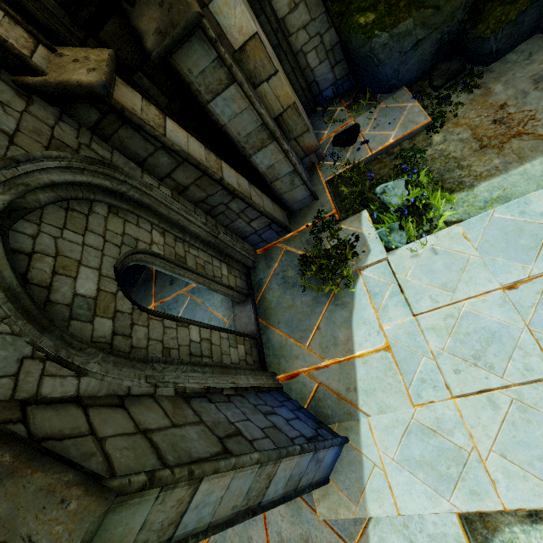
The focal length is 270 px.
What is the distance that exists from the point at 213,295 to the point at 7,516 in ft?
17.1

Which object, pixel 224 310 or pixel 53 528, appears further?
pixel 224 310

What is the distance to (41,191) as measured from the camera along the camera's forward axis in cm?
280

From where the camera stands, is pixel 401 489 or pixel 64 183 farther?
pixel 401 489

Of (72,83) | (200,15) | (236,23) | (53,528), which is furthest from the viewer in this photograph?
(236,23)

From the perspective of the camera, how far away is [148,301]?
25.5 feet

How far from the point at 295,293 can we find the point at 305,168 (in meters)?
2.94

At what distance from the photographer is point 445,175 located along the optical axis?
483cm

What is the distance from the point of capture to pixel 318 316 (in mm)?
4941

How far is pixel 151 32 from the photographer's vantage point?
3.29 meters

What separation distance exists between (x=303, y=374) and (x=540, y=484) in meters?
3.02

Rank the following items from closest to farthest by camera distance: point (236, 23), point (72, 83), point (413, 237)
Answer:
point (72, 83)
point (236, 23)
point (413, 237)

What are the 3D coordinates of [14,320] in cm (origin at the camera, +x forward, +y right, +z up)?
(204, -193, -37)

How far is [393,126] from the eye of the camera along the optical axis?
18.1 ft

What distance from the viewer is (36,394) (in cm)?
193

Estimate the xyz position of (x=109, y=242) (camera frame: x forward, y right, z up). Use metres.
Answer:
(3.31, -1.98, 0.36)

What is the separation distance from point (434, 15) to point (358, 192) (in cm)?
328

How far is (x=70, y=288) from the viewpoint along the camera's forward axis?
2711 millimetres

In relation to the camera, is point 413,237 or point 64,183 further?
point 413,237

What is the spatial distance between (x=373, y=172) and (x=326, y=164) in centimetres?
110

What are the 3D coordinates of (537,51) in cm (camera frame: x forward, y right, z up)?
(471, 462, 382)

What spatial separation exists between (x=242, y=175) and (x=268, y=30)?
2880 mm

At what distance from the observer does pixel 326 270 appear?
509 cm
